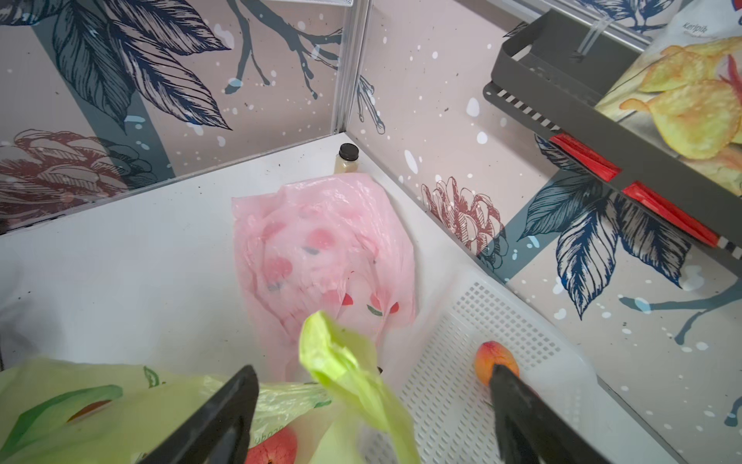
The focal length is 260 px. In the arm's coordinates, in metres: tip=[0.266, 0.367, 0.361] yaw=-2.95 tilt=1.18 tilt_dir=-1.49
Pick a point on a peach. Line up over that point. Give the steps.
Peach: pixel (493, 353)
Where the gripper would land: (306, 441)
Offset right in the image ~ 0.274 m
Offset up in the image ~ 0.110 m
Image right, in the arm's axes = (cos(yaw), sin(yaw)) = (cos(-2.95), sin(-2.95)) = (-0.982, -0.190)
Image up, in the arm's axes = (-sin(yaw), cos(yaw)) = (0.190, -0.982)
Move = offset right * image right + offset up * image up = 0.274 * (-0.982, -0.190) + 0.110 * (0.190, -0.982) = (-0.248, -0.160) m
Goal = tip + move = (0.266, 0.367) + (-0.248, -0.160) = (0.018, 0.207) m
Length of the move = sqrt((-0.248)**2 + (-0.160)**2) = 0.295 m
Already lined up (within 0.02 m)? 0.295 >= 0.02, so no
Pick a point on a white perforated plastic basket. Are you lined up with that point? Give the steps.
White perforated plastic basket: pixel (480, 313)
Where the gripper would land: (306, 441)
Offset right in the image ~ 0.282 m
Offset up in the image ~ 0.181 m
Image right, in the arm's axes = (cos(yaw), sin(yaw)) = (cos(-2.95), sin(-2.95)) = (-0.982, -0.190)
Image up, in the arm's axes = (-sin(yaw), cos(yaw)) = (0.190, -0.982)
Move = offset right * image right + offset up * image up = 0.282 * (-0.982, -0.190) + 0.181 * (0.190, -0.982) = (-0.243, -0.231) m
Goal = tip + move = (0.266, 0.367) + (-0.243, -0.231) = (0.023, 0.136) m
Length of the move = sqrt((-0.243)**2 + (-0.231)**2) = 0.335 m
Lined up (within 0.02 m)? 0.335 >= 0.02, so no
